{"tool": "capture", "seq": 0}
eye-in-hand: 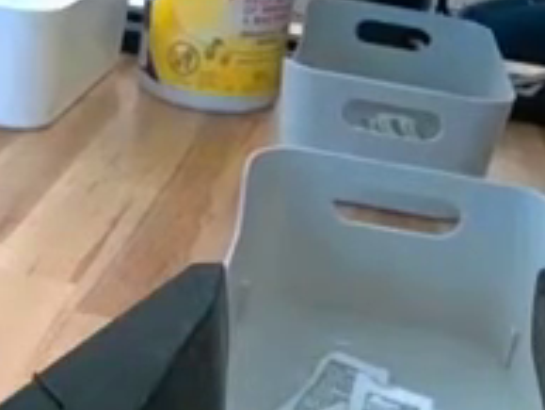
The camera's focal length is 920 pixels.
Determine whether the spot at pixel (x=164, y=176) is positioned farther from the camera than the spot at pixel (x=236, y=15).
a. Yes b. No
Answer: b. No
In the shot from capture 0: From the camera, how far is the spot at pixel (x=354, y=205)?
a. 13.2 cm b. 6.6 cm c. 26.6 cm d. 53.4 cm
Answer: d. 53.4 cm
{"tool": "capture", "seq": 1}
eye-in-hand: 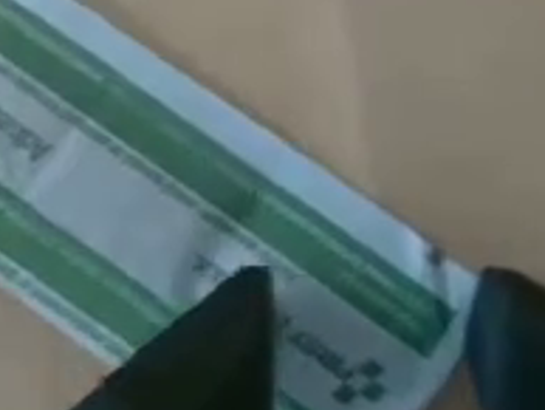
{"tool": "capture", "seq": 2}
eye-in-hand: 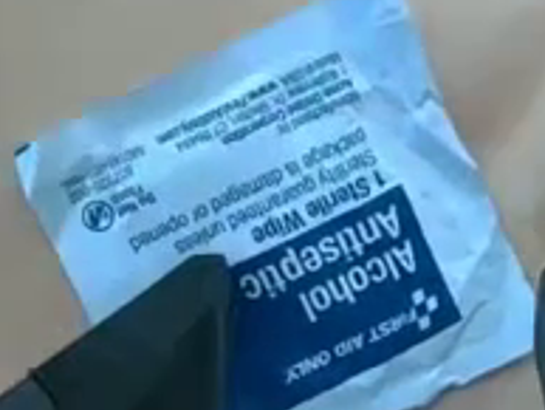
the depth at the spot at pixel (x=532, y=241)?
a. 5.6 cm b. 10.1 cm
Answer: b. 10.1 cm
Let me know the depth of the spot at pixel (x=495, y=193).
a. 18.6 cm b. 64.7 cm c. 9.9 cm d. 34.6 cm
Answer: c. 9.9 cm
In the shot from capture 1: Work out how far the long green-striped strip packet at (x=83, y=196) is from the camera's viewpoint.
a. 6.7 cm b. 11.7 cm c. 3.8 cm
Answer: b. 11.7 cm
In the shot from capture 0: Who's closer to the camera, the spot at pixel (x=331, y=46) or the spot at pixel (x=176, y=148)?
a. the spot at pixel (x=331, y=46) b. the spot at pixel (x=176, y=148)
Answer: b. the spot at pixel (x=176, y=148)
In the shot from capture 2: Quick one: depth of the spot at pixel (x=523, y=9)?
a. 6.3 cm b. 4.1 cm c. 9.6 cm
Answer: c. 9.6 cm
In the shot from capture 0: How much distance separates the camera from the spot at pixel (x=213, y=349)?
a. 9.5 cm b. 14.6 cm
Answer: a. 9.5 cm
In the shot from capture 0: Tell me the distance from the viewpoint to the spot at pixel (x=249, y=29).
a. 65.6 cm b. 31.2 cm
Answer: a. 65.6 cm
